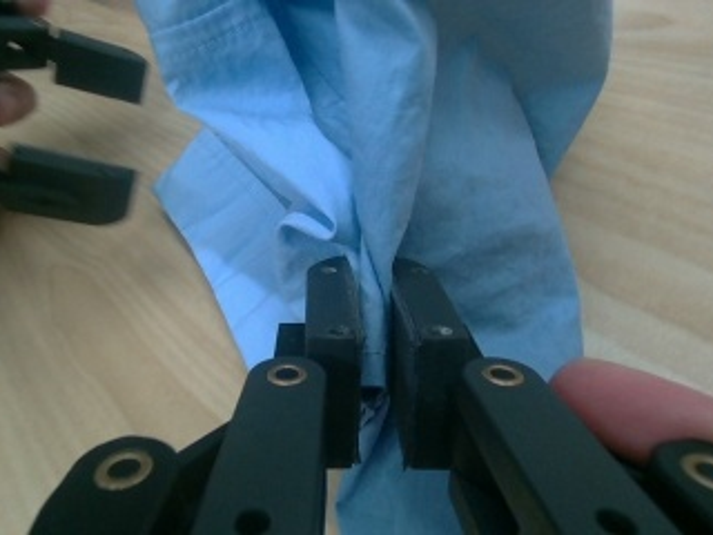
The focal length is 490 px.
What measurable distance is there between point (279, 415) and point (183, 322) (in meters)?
0.129

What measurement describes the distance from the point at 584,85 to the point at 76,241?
0.709ft

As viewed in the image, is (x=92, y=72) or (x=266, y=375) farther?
(x=92, y=72)

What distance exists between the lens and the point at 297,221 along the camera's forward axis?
0.115 metres

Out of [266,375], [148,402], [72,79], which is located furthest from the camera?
[72,79]

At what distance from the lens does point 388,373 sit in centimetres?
9.3

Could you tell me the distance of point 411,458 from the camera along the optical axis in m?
0.080

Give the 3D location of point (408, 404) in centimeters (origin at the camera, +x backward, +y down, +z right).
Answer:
(-7.9, 2.2, 0.8)

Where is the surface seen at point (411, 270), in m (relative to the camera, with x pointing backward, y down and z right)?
(-0.099, 0.001, 0.011)

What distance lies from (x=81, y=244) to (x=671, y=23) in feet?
0.845

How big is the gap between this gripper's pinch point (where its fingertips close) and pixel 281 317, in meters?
0.050

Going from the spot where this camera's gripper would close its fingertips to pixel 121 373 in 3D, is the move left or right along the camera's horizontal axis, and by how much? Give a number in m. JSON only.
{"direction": "left", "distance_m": 0.089}

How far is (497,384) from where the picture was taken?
68 mm

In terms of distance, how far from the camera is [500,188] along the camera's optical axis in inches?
4.35

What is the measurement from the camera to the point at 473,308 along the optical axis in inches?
4.62

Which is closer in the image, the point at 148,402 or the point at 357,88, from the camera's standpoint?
the point at 357,88

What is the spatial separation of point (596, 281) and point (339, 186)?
0.258 feet

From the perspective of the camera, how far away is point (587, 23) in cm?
10.2

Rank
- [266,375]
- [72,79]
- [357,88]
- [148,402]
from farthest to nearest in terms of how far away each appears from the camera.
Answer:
[72,79]
[148,402]
[357,88]
[266,375]

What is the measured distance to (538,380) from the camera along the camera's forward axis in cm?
7.0

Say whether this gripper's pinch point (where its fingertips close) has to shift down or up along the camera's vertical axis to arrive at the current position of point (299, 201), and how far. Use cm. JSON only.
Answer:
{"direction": "up", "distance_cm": 2.5}

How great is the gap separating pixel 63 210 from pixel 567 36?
0.160 m

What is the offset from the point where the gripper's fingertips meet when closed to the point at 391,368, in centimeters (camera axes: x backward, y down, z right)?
(2.0, 1.1, 0.5)

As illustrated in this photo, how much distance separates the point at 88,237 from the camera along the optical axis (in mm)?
221

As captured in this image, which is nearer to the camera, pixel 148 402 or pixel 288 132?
pixel 288 132

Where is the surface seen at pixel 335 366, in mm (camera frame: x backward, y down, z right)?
(-76, 16, -3)
